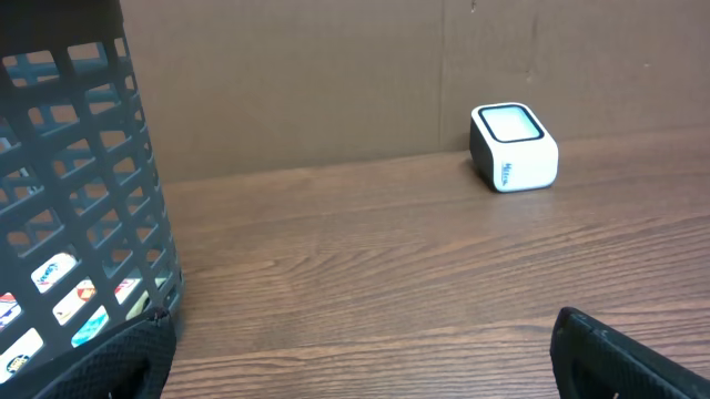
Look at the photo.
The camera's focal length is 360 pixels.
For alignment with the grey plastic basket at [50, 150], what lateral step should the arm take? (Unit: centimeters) Left: 15.4 cm.
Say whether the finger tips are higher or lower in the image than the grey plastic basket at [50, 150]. Lower.
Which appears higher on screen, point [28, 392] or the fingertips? The fingertips.
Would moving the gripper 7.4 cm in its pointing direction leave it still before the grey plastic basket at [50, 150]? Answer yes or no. Yes.
